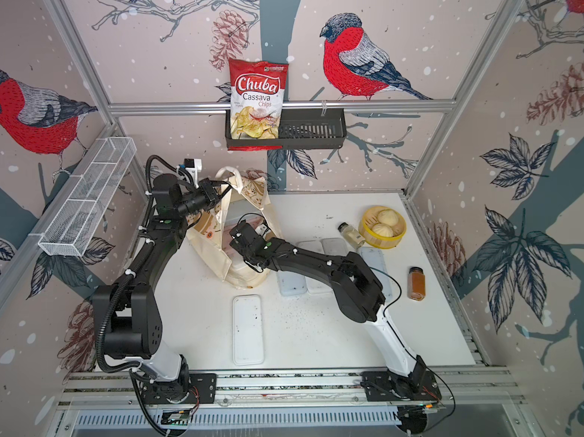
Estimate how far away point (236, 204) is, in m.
0.80
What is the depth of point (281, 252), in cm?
68.8
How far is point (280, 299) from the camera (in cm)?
91.5
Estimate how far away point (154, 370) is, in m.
0.56
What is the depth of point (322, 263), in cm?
60.4
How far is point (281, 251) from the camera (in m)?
0.69
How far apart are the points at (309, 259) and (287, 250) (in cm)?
7.5
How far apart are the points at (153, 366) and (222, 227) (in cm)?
37.6
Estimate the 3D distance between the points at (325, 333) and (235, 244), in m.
0.39
